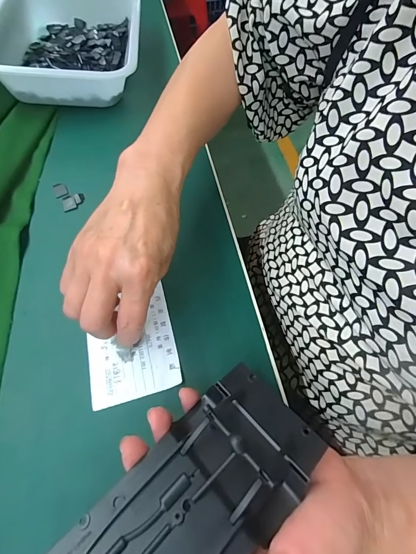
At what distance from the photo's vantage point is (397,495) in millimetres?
223

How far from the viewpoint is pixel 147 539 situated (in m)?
0.185

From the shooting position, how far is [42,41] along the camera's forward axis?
16.65 inches

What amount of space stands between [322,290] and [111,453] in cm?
19.8

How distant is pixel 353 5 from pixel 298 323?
257 millimetres

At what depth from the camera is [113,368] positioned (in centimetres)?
27.2

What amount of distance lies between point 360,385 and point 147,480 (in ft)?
0.608

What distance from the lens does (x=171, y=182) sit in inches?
9.41

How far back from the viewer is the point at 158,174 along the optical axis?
233mm

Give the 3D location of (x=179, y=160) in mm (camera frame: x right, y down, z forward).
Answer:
(-23, -95, 241)

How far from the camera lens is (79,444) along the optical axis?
0.250 m

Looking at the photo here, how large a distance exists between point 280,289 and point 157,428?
6.56 inches

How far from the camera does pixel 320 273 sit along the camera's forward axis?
27.8 cm

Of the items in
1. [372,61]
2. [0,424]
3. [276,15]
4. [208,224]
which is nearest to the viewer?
[372,61]

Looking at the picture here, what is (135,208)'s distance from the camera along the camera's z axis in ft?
0.729

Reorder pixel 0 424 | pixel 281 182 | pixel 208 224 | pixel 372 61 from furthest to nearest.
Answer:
pixel 281 182 → pixel 208 224 → pixel 0 424 → pixel 372 61

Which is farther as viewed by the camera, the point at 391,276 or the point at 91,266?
the point at 91,266

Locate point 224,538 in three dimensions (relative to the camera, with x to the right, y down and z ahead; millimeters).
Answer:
(8, 125, 184)

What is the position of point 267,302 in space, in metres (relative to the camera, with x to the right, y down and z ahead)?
(0.069, 0.025, 0.388)

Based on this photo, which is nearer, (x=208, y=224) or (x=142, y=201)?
(x=142, y=201)

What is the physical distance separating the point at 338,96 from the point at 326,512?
0.245 meters

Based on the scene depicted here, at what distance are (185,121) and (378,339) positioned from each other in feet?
0.682

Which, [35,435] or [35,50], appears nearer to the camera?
[35,435]
